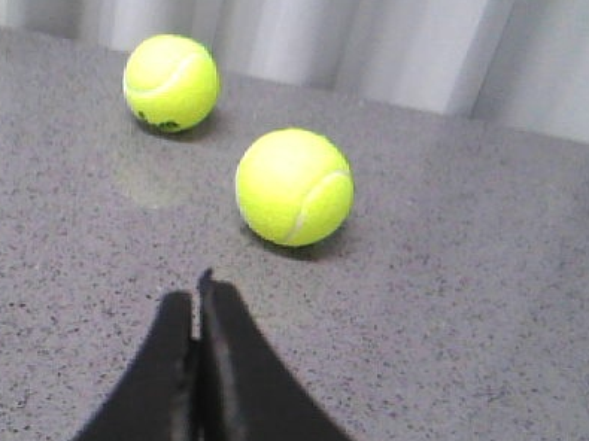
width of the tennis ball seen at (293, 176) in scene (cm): 7
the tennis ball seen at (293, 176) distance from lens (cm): 40
